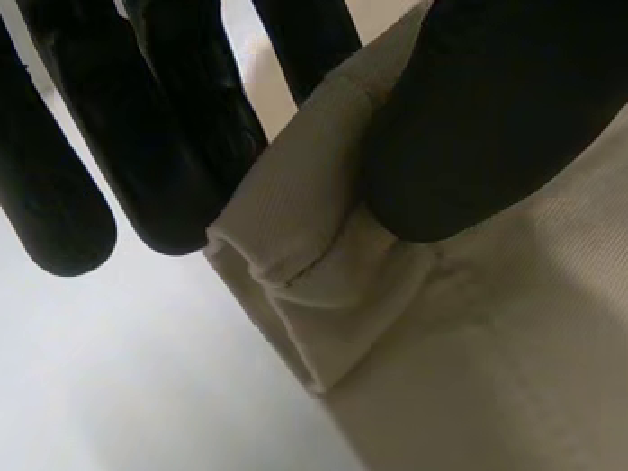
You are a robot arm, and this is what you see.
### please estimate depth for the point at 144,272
13.2 inches

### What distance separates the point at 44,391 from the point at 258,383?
4.4 inches

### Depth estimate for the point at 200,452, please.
9.3 inches

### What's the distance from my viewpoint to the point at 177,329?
11.4 inches

